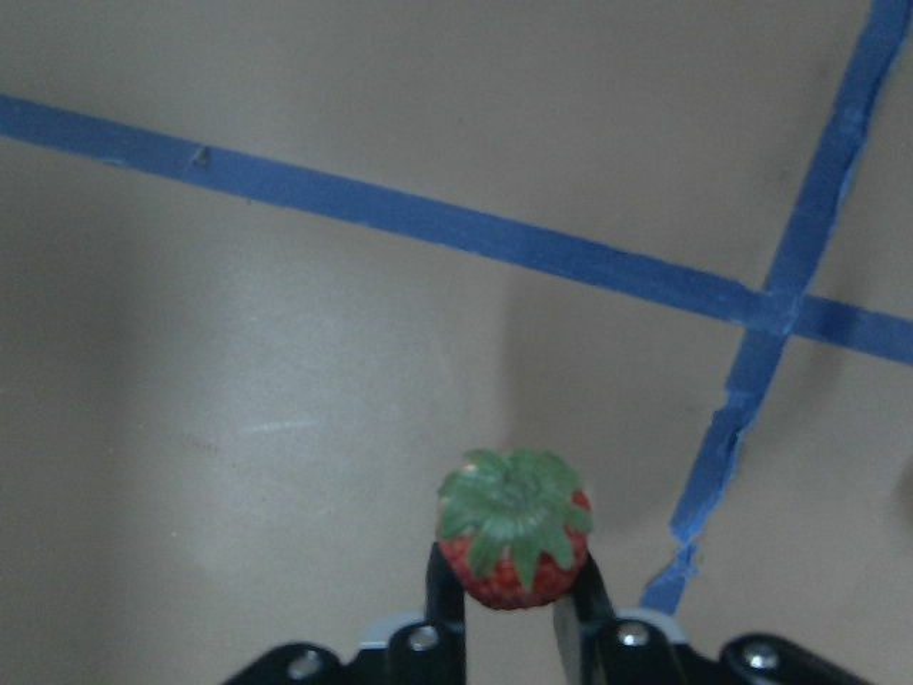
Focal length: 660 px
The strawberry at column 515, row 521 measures 0.031m across.
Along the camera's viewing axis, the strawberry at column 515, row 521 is 0.128m out.
